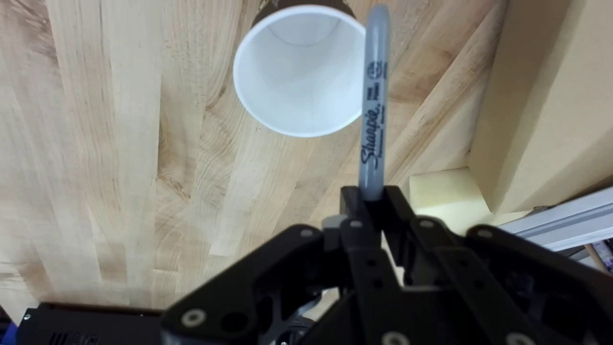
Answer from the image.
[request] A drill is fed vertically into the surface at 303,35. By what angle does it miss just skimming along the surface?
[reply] ~87°.
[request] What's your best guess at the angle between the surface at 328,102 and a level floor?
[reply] ~85°.
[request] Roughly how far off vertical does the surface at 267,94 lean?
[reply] ~6°.
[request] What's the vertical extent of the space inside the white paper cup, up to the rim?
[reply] ~10 centimeters.
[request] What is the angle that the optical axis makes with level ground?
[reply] ~40°.
